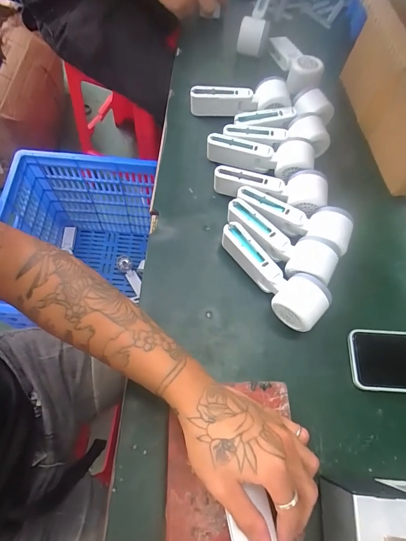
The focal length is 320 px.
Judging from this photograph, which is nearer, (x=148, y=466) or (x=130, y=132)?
(x=148, y=466)

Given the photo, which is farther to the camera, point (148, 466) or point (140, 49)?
point (140, 49)

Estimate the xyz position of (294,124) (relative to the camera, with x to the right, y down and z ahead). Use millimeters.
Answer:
(146, -233, 505)

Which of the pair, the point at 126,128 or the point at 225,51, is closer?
the point at 225,51

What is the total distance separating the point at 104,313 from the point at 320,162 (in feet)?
1.55

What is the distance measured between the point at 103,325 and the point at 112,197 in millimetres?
852

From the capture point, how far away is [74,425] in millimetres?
530

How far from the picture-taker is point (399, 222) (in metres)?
0.49

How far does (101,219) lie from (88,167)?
29.1 centimetres

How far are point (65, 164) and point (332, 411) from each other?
92.0cm

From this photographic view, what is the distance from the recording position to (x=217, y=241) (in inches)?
17.95

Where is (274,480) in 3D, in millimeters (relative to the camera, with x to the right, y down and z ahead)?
(58, 170, 256)

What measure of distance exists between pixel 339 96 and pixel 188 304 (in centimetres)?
42.4

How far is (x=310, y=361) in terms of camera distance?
40.0cm

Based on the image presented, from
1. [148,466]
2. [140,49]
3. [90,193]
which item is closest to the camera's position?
[148,466]

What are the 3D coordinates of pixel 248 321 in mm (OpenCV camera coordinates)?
(60, 67, 414)

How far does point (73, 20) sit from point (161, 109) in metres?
0.29

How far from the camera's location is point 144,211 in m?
1.15

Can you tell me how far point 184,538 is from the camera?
29.0 cm

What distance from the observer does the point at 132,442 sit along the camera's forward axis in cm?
35.0

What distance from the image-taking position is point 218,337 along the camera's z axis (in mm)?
411

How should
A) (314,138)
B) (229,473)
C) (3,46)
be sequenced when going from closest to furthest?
(229,473) → (314,138) → (3,46)

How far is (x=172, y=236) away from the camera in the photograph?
472 mm
